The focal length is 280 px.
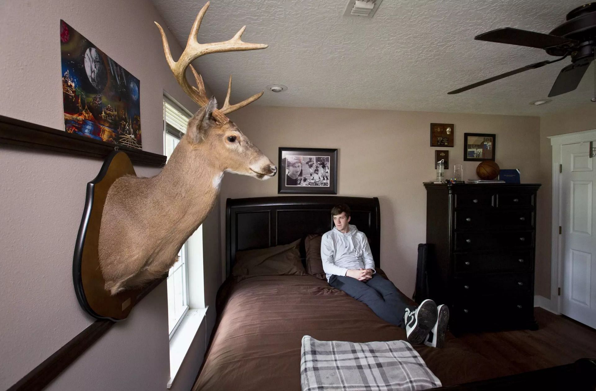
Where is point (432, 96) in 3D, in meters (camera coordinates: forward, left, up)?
(2.80, -1.37, 1.00)

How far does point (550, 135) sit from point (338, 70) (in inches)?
129

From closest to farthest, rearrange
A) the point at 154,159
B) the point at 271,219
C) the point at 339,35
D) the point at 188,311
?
the point at 154,159, the point at 339,35, the point at 188,311, the point at 271,219

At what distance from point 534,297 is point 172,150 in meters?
4.69

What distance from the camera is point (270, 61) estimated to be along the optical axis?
6.49 feet

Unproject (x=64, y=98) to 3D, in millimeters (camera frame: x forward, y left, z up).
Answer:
(737, 625, 258)

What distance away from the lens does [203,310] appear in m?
2.40

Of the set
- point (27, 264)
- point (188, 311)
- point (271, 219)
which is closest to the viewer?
point (27, 264)

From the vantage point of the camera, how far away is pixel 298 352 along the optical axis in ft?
4.66

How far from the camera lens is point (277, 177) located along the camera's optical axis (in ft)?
10.5

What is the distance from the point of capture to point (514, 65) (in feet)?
6.82

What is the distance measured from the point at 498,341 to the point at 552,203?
1.97 m

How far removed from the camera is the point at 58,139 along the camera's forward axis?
0.69m

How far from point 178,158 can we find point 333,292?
1784mm

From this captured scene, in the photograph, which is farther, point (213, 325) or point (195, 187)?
point (213, 325)

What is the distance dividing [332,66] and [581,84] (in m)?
2.31

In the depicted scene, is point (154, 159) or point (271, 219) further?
point (271, 219)

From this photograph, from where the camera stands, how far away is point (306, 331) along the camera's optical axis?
5.40 ft

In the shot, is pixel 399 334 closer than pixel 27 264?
No

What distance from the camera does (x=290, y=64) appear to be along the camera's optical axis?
204 cm

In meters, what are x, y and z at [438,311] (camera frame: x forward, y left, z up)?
(1.76, -0.90, -0.74)

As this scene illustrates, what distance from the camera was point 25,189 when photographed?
2.02 ft

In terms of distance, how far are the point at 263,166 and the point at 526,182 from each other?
4190mm
